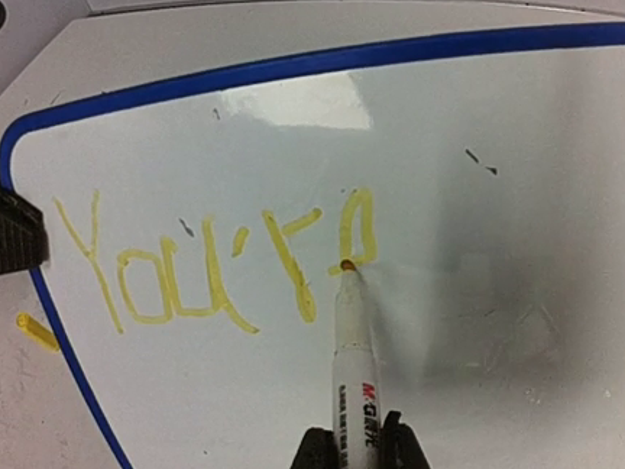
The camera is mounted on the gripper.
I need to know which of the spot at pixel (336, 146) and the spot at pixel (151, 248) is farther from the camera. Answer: the spot at pixel (151, 248)
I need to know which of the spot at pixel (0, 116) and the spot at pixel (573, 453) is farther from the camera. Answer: the spot at pixel (0, 116)
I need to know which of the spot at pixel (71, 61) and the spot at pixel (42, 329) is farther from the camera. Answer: the spot at pixel (71, 61)
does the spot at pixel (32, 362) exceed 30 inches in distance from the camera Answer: no
